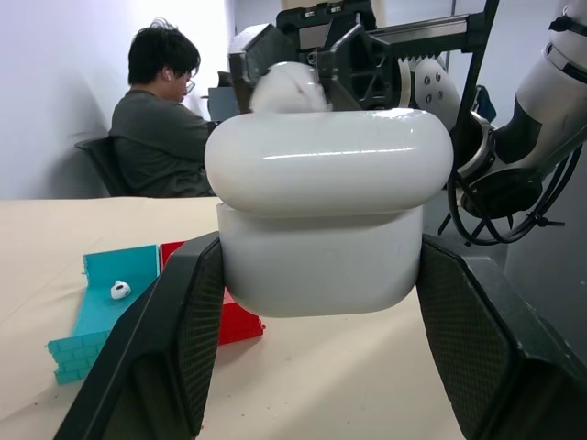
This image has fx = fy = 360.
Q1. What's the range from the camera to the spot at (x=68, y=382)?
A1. 0.275 meters.

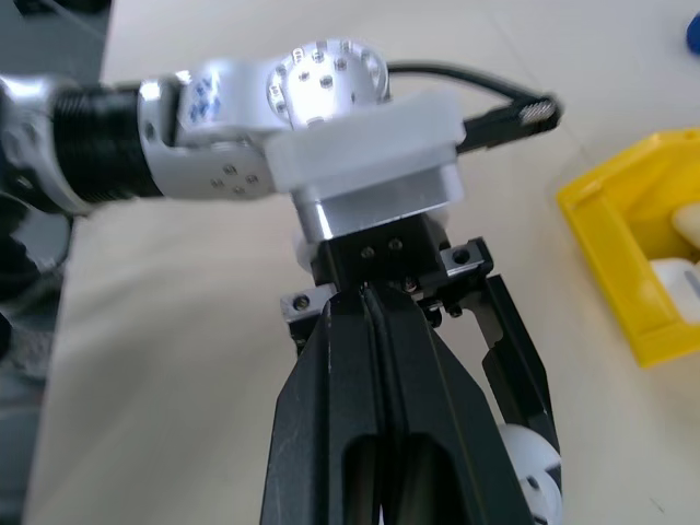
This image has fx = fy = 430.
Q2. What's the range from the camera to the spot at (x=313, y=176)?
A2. 0.110 meters.

